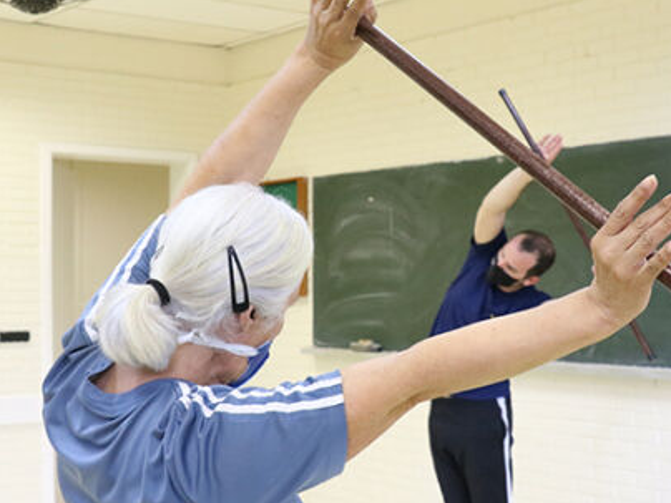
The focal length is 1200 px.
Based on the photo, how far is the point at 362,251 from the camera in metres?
6.66

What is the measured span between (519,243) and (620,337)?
94cm

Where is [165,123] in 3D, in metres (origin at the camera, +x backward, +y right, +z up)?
(-7.66, -1.07, 0.81)

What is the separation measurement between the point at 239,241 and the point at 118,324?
171 mm

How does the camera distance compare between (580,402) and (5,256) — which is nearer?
(580,402)

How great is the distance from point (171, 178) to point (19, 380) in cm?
170

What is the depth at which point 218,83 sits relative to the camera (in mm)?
7851

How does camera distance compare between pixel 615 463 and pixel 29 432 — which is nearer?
pixel 615 463

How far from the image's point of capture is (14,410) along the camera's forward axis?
700 centimetres

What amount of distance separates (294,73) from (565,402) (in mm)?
3908

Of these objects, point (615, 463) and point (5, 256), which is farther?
point (5, 256)

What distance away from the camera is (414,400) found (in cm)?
132

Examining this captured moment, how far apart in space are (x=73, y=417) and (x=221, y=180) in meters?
0.48

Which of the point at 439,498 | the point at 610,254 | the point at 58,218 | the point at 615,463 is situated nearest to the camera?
the point at 610,254

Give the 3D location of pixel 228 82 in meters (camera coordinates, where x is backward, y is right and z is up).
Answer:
(-7.86, -0.69, 1.10)

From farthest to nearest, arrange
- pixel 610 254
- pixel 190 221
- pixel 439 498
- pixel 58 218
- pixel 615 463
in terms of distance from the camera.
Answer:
pixel 58 218 > pixel 439 498 > pixel 615 463 > pixel 190 221 > pixel 610 254

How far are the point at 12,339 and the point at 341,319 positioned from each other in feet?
6.23

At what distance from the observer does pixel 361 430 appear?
1322mm

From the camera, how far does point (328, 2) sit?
1715mm

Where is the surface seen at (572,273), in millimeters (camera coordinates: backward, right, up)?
(-5454, 1083, -99)

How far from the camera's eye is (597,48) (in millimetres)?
5340

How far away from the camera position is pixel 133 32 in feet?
24.1

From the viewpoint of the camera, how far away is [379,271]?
6.54m
